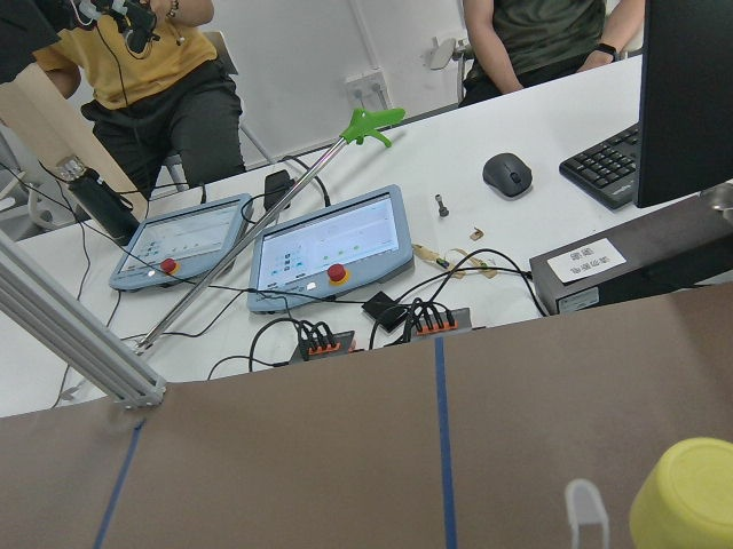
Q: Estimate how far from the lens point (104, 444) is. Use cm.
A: Approximately 68.4 centimetres
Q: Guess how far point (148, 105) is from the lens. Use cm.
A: Approximately 152.3 centimetres
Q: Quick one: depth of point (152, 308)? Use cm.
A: Approximately 103.8 centimetres
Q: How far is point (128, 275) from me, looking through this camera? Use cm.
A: Approximately 110.0 centimetres
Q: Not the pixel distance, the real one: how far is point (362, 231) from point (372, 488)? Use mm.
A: Approximately 496 millimetres
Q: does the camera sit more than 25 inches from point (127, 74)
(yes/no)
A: Yes
